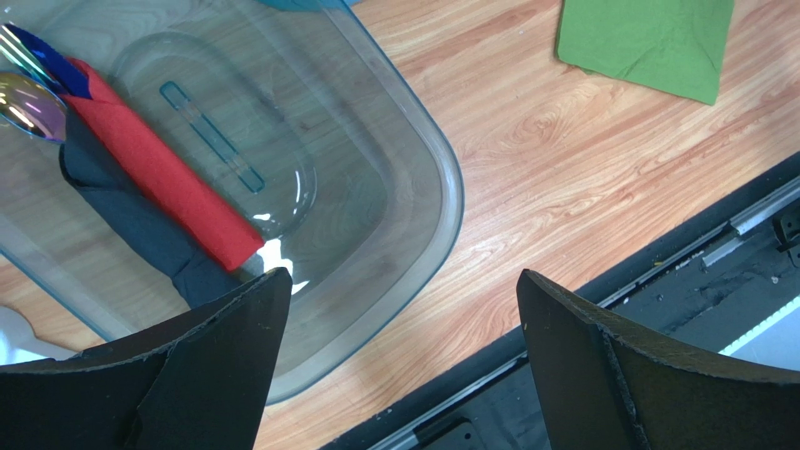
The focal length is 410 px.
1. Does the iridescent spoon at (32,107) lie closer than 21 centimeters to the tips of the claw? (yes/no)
no
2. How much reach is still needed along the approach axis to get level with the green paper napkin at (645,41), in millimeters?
322 millimeters
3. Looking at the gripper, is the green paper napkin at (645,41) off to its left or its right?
right
